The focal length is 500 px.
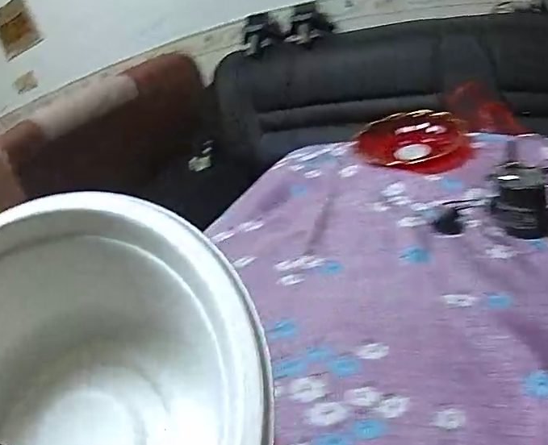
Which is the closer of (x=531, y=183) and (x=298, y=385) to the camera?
(x=298, y=385)

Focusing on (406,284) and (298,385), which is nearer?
(298,385)

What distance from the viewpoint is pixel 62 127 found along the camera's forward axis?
53.31 inches

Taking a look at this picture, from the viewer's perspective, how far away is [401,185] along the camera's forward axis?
1.990 feet

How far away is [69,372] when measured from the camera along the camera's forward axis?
14.5 cm

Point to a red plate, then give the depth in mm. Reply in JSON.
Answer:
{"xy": [413, 139], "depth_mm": 720}

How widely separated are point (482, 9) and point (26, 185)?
5.035 ft

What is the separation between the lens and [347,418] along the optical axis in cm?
30.5

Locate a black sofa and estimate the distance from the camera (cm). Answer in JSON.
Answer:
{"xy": [472, 66], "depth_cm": 135.8}

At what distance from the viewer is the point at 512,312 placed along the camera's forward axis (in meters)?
0.355

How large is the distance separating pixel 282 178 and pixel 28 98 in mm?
2241

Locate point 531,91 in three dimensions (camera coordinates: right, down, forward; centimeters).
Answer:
(76.6, -42.8, 130.5)

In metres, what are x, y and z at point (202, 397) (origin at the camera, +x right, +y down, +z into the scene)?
(-0.019, 0.046, 0.125)

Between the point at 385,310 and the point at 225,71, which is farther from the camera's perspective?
the point at 225,71

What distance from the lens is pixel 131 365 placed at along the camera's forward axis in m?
0.141

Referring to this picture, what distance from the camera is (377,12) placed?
5.340ft

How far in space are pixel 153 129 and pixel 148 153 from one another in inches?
3.73

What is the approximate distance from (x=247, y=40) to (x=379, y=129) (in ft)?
3.713

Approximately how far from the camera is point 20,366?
143 mm
